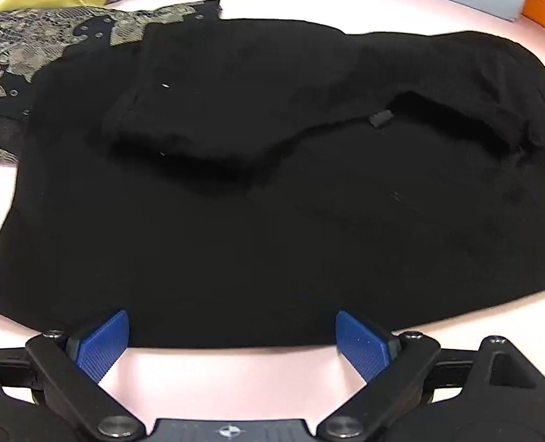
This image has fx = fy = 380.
true distance the point at x=334, y=109 to the point at x=487, y=237: 5 inches.
farther of the point at x=431, y=272 and the point at x=334, y=109: The point at x=334, y=109.
more remote of the point at x=30, y=142 and the point at x=327, y=293: The point at x=30, y=142.
Euclidean the point at x=327, y=293–the point at x=30, y=142: 7 inches.
distance the point at x=128, y=246 to the point at x=251, y=162: 3 inches.
